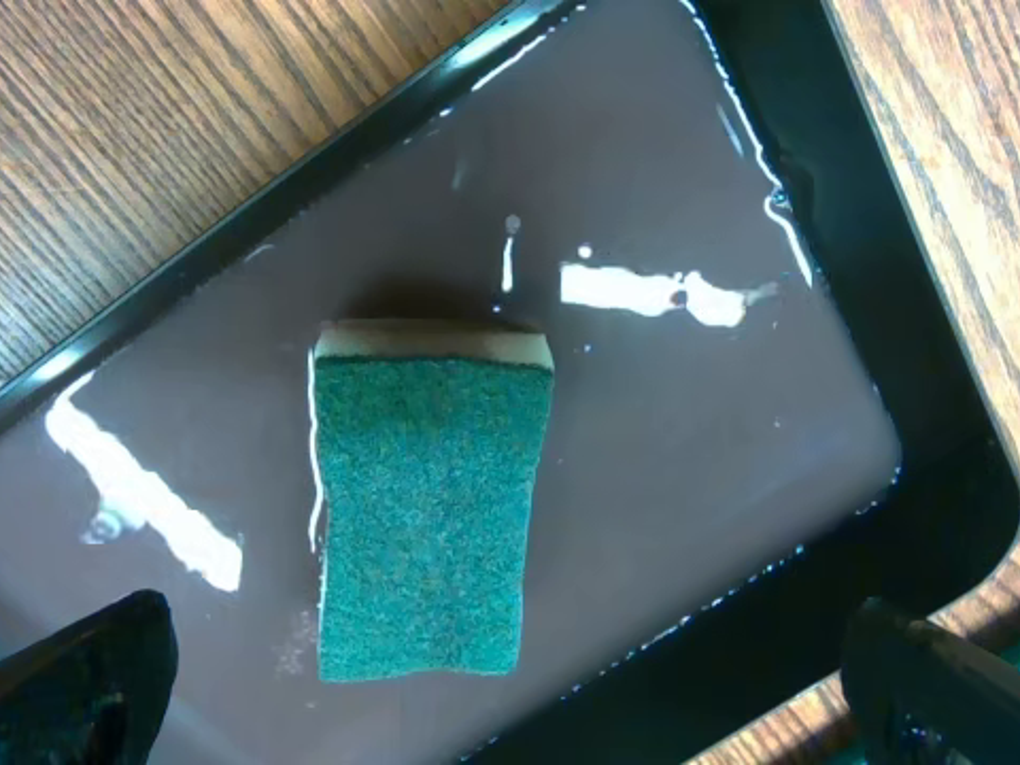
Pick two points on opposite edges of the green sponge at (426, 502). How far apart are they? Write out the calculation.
Physical size ~ 4.7 cm
Endpoints: (328, 502), (530, 502)
Size in the image = 530 - 328 = 202 px
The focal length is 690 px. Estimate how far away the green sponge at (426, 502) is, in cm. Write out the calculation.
Distance from the camera = focal length * physical size / size in the image = 690 * 4.7 / 202 = 16.1 cm
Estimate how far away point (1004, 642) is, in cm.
25.4
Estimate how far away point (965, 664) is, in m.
0.071
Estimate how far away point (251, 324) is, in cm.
17.3
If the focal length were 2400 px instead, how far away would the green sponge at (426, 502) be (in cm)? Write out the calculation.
Distance from the camera = focal length * physical size / size in the image = 2400 * 4.7 / 202 = 55.8 cm
